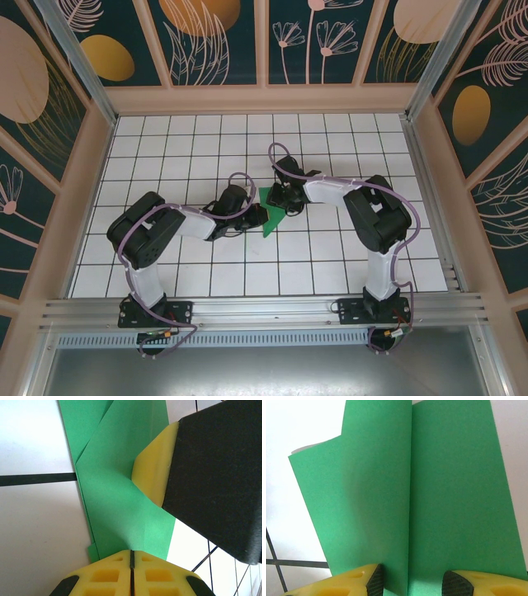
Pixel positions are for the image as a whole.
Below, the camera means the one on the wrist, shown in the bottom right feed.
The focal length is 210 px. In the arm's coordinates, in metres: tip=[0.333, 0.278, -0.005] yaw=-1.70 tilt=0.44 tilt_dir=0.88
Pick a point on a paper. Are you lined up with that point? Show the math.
Paper: at (368, 505)
Spot straight below the gripper: (419, 573)
Gap right in the picture: about -0.019 m
Gap up in the picture: about 0.032 m
Picture right, in the arm's axes = (cos(yaw), sin(yaw)) = (cos(-1.70), sin(-1.70)) = (-0.129, -0.992)
Picture up, in the arm's axes = (-sin(yaw), cos(yaw)) = (0.992, -0.129)
Move = gap right * picture right + gap up * picture up = -0.019 * (-0.129, -0.992) + 0.032 * (0.992, -0.129) = (0.034, 0.015) m
Goal = tip + move = (0.333, 0.278) + (0.034, 0.015) = (0.367, 0.293) m
Distance to move = sqrt(0.034^2 + 0.015^2) = 0.037 m
Lined up (within 0.02 m)? 0.037 >= 0.02, so no
